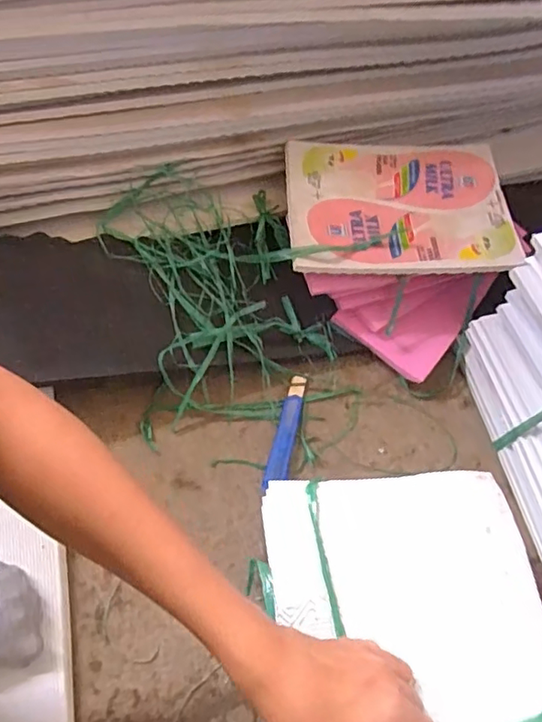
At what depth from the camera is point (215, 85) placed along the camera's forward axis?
2.248 ft

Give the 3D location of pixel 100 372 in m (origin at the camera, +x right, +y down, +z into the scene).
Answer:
(-0.190, 0.009, 0.602)

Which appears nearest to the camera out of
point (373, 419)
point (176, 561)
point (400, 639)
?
point (176, 561)

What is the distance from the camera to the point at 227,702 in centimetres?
55.8

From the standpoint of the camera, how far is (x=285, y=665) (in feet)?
1.030

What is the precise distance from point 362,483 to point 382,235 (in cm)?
33.4

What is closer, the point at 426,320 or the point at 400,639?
the point at 400,639

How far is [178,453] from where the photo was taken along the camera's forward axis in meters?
0.642

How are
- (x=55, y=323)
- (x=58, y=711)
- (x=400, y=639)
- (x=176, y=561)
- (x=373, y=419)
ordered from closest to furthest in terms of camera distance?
1. (x=176, y=561)
2. (x=400, y=639)
3. (x=58, y=711)
4. (x=55, y=323)
5. (x=373, y=419)

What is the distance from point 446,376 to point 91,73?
587mm

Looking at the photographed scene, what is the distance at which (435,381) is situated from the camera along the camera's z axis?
0.723 meters

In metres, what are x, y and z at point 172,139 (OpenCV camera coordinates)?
(-0.127, -0.284, 0.671)

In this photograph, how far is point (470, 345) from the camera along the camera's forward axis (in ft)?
2.327

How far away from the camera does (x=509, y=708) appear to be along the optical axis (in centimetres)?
38.6

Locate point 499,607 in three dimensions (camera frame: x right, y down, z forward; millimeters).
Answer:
(158, 169, 418)

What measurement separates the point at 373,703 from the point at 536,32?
82.6cm

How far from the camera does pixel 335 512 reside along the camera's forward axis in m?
0.433

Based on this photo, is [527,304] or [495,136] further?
[495,136]

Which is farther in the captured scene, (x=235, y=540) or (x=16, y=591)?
(x=235, y=540)

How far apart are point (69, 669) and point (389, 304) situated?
51.4cm

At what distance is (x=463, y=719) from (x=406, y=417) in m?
0.354

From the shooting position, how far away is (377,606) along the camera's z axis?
405mm

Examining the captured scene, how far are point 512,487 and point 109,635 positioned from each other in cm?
45.9
